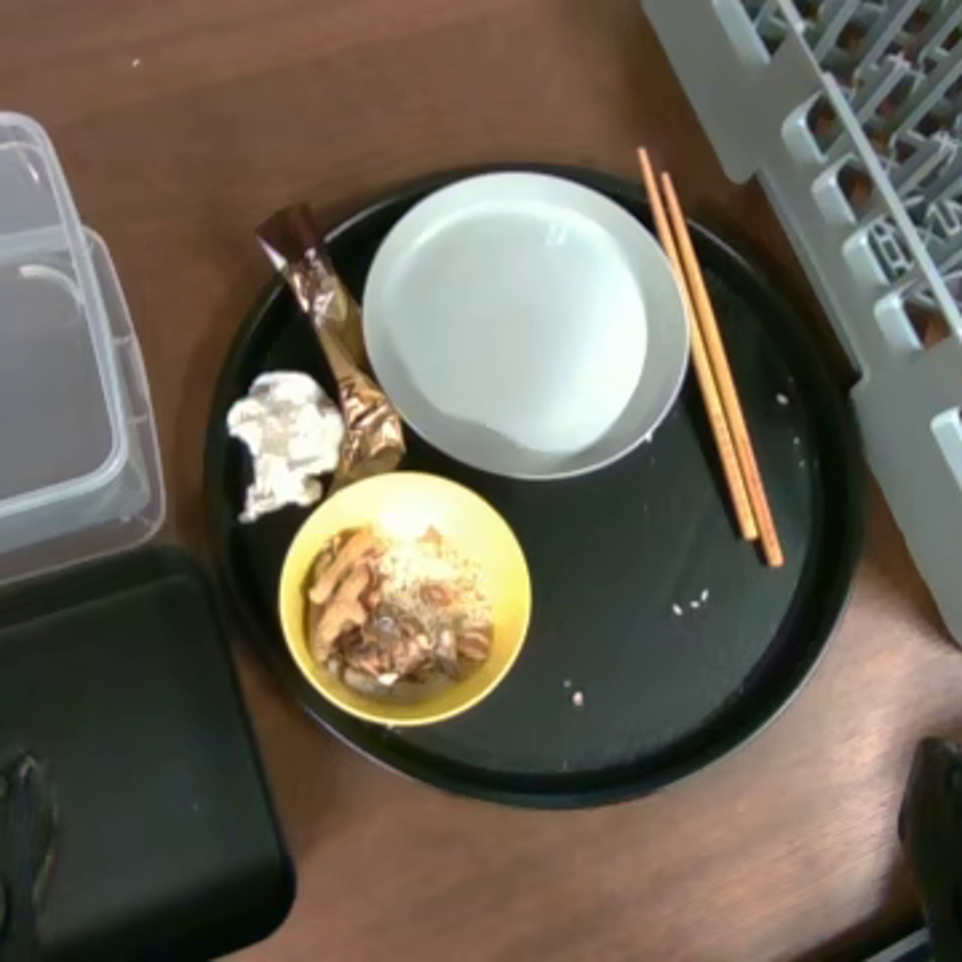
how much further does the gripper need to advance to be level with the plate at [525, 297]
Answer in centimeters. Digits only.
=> 44.0
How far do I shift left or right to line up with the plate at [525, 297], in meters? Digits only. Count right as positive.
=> 0.021
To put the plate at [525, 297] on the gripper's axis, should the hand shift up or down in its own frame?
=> down
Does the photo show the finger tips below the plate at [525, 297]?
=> yes
